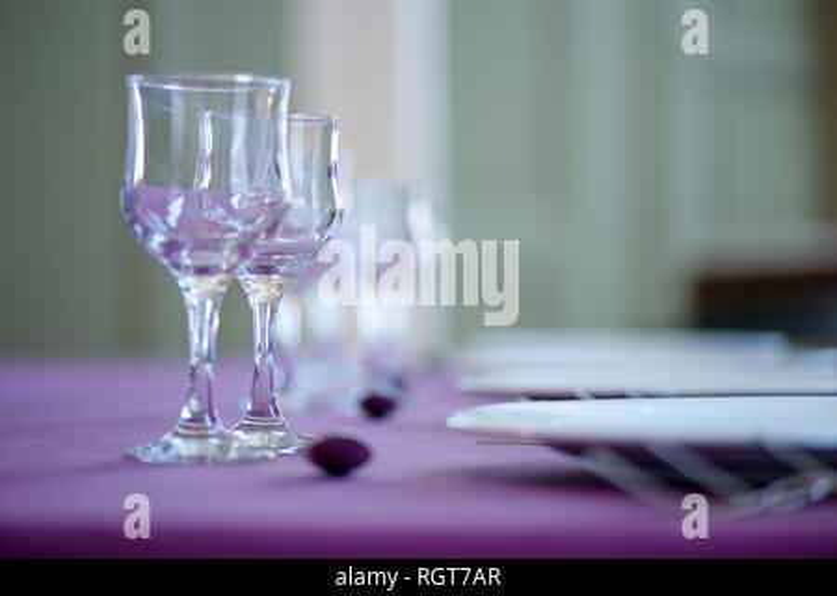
Prompt: Tell me the distance between the camera and the wine glass at pixel (203, 218). [millimetres] Roughly is fine.
Response: 719 millimeters

Prompt: Tell me the distance between the camera and the glass stem at pixel (201, 352). [millimetres] Roughly is fine.
Response: 733 millimeters

Prompt: Tell me the distance between the camera and the small purple berry at pixel (339, 455). [millimetres] Roughly is fine.
Response: 685 millimeters

Prompt: Tell me the distance between the camera and the white plate at pixel (624, 349). [millimetres] Roughly is fine.
Response: 1480 millimeters

Prompt: Tell me the distance between the camera and the glass foot base at pixel (198, 449). [millimetres] Roughly is fine.
Response: 724 millimeters

Prompt: Which is bigger in real life, the glass foot base at pixel (198, 449) or the wine glass at pixel (203, 218)?
Response: the wine glass

